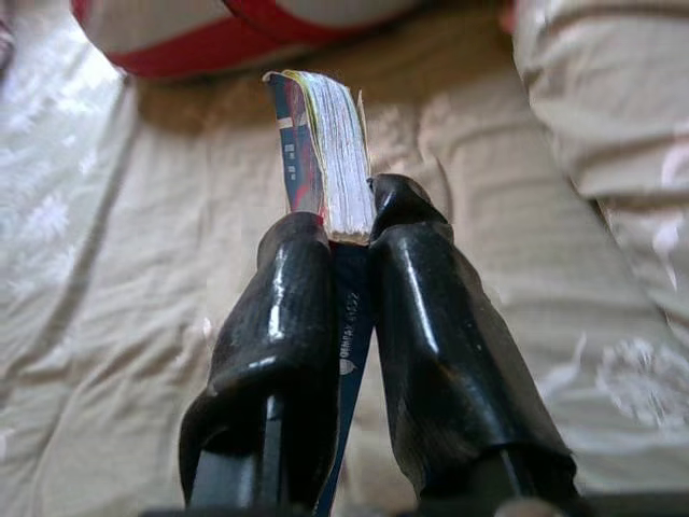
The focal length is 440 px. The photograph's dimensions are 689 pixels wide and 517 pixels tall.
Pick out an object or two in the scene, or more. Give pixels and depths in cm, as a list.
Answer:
- book (328, 151): 9.8 cm

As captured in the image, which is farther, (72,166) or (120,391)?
(72,166)

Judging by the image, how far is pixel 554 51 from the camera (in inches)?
15.58

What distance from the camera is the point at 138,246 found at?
510 mm

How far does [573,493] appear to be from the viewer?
61 mm

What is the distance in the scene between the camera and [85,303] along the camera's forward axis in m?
0.483

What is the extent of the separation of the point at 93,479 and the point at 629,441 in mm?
420

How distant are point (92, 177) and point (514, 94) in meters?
0.563

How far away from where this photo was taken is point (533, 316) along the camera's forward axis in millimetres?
336

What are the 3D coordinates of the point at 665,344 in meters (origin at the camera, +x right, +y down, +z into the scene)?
(0.224, 0.062, 0.293)

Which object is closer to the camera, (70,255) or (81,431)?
(81,431)

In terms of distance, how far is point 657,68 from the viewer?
12.66 inches

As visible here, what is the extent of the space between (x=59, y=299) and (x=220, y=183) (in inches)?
8.94

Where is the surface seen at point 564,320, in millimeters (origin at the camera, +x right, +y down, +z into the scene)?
(171, 50, 327)

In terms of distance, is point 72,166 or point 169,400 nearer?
point 169,400

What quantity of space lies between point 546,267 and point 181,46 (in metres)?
0.529

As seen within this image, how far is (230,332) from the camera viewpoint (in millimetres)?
66

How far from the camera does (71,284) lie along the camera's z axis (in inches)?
19.82
